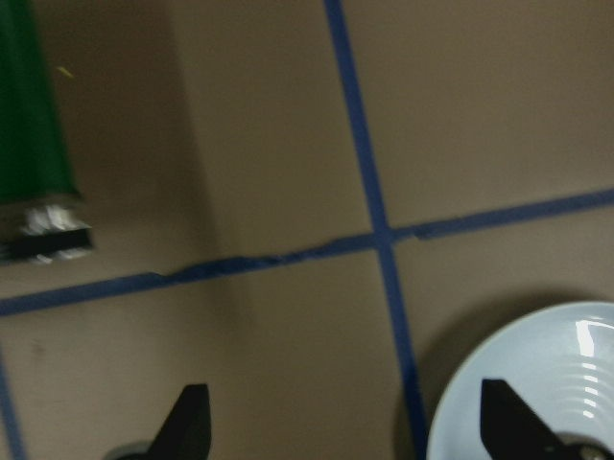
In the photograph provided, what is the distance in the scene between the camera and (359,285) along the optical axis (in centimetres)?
27.3

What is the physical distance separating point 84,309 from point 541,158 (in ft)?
0.96

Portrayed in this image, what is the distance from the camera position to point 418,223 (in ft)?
0.90

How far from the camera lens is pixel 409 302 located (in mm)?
275

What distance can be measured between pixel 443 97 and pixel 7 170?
0.23m

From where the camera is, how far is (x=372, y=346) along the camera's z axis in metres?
0.28

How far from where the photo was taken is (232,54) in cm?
26.3

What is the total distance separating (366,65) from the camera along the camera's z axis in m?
0.27

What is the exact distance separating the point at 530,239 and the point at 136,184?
0.798 feet

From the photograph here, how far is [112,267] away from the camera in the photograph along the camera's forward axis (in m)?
0.27

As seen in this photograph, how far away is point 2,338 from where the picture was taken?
0.27m

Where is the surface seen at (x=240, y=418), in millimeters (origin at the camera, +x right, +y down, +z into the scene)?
(-44, 117, 274)

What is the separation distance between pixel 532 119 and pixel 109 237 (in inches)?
10.53

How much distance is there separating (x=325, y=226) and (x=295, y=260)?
0.03 metres

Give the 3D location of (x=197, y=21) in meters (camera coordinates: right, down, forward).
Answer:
(-0.067, -0.123, 0.261)

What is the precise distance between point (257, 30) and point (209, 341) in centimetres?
19.0

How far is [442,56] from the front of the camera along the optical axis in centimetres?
26.9

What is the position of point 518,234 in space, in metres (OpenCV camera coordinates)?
(0.129, 0.003, 0.276)
